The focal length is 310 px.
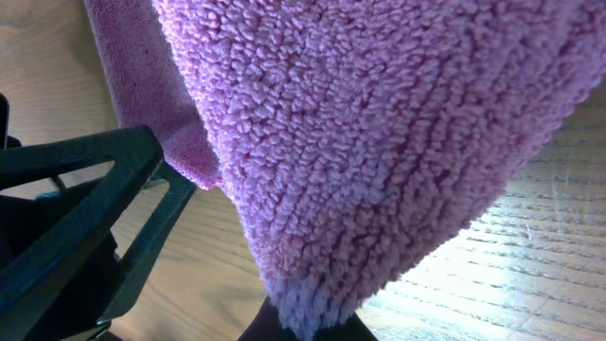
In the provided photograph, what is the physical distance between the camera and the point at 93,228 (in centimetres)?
9.5

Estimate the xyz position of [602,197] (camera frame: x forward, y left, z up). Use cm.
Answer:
(8.5, -8.4, -0.8)

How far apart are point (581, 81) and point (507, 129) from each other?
0.020 metres

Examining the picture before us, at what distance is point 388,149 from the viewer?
83 mm

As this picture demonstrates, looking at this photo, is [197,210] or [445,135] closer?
[445,135]

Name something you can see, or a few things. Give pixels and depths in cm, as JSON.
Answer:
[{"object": "cloth", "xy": [380, 142], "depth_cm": 8.4}]

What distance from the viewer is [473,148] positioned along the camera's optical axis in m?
0.080

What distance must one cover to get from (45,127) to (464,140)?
320 millimetres

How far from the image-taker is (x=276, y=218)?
0.277ft

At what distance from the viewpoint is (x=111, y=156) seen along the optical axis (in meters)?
0.105

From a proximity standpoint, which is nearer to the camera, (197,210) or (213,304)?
(197,210)

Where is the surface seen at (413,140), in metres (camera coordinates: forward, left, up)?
(0.082, -0.030, 0.008)

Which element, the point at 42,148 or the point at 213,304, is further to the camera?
the point at 213,304

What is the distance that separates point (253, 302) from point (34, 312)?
0.417ft

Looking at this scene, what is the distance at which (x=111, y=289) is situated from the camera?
0.130 m

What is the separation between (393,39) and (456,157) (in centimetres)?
3.7

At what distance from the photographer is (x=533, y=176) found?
9.1 cm

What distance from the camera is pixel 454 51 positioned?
3.19 inches
